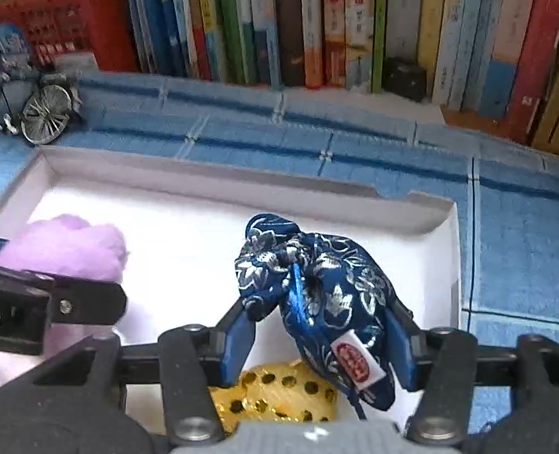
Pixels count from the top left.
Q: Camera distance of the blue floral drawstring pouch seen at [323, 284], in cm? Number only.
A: 13.4
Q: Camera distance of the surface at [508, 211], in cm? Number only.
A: 25.2
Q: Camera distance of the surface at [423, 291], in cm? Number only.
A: 21.7
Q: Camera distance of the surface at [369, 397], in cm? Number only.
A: 12.2
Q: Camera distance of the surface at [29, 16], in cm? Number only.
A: 33.3
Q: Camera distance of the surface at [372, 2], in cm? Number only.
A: 29.2
